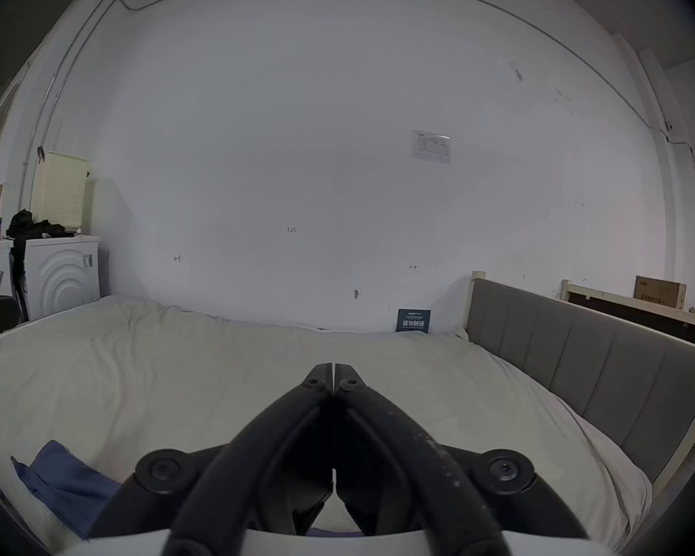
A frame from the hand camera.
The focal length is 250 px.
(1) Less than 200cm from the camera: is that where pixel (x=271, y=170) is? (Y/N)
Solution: Y.
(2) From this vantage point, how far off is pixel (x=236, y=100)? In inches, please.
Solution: 40
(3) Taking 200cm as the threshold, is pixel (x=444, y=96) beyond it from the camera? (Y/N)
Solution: N.
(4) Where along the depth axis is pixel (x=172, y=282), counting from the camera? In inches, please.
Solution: 45
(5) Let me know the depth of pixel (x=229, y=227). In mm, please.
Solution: 1119
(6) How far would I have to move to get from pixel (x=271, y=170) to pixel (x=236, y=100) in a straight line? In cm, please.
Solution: 51
